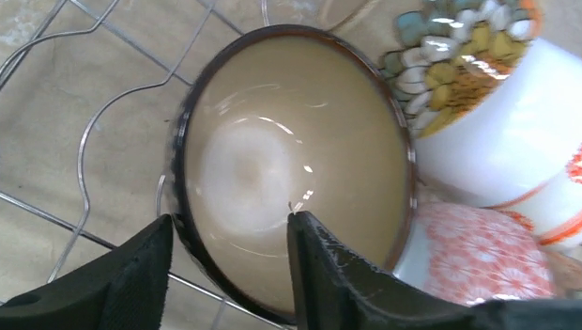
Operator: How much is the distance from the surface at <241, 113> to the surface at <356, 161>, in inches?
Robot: 2.1 inches
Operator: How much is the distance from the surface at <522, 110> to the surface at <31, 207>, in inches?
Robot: 9.8 inches
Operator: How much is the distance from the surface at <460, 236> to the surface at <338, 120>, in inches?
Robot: 3.0 inches
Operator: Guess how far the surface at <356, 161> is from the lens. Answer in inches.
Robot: 6.9 inches
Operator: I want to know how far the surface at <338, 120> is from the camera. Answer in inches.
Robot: 6.8 inches
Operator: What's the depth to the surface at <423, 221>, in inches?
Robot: 7.8 inches
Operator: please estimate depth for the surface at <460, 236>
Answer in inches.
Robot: 7.3 inches
